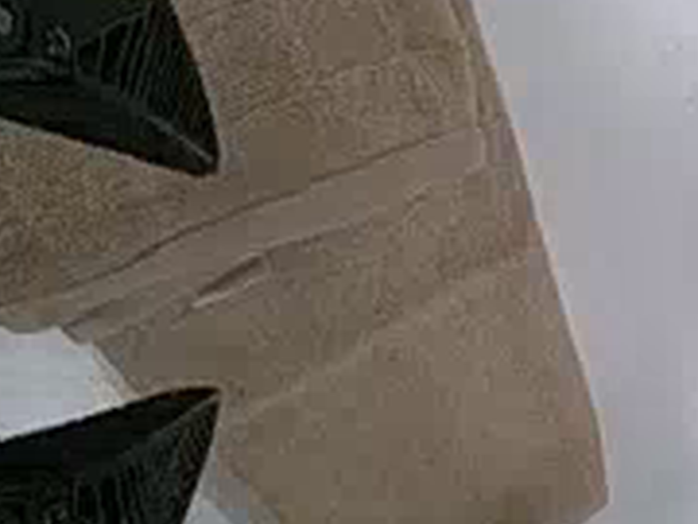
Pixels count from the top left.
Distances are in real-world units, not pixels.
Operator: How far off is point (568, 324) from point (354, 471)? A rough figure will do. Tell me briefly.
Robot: ~118mm
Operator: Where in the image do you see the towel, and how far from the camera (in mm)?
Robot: (409, 440), 381mm
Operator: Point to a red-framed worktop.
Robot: I can't see the red-framed worktop here.
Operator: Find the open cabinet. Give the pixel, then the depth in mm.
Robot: This photo doesn't show any open cabinet.
